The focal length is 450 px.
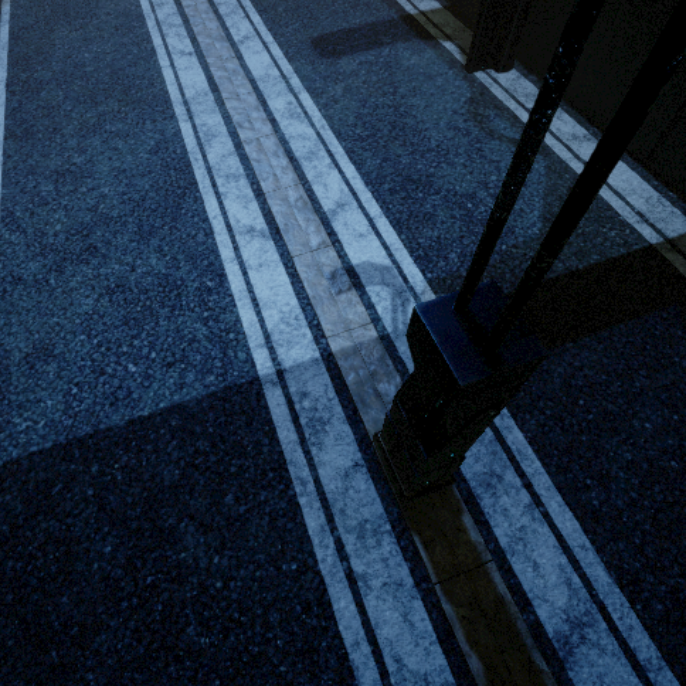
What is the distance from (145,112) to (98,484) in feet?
19.9

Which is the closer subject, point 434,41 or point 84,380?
point 84,380

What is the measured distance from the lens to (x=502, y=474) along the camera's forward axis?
4456mm

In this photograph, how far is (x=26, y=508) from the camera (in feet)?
13.6

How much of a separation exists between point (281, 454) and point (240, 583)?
112cm

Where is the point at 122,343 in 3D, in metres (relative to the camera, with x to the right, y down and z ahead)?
(-2.53, 0.00, 5.00)

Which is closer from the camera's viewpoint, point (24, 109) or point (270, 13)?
point (24, 109)

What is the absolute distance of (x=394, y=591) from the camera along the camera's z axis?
397 cm

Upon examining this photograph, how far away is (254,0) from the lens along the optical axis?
29.7 ft

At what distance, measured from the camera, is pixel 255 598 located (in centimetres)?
390

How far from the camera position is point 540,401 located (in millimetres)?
4807

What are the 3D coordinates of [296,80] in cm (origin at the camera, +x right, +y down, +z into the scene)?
(-82, -465, 759)

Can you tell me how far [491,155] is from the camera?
6642mm

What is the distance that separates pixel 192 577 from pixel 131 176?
543 centimetres

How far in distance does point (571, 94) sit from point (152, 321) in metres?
7.11

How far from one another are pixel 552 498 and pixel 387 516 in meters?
1.48

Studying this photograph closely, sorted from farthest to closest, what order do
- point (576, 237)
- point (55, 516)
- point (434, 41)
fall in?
point (434, 41), point (576, 237), point (55, 516)

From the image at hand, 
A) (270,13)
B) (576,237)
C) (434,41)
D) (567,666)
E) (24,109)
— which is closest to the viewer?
(567,666)

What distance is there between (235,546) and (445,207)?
475 cm

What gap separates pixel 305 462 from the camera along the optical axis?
4438 millimetres

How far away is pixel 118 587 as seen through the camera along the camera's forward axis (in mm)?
3887

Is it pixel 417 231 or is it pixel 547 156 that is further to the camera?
pixel 547 156

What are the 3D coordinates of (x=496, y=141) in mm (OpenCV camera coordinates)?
(2280, -3055, 6800)
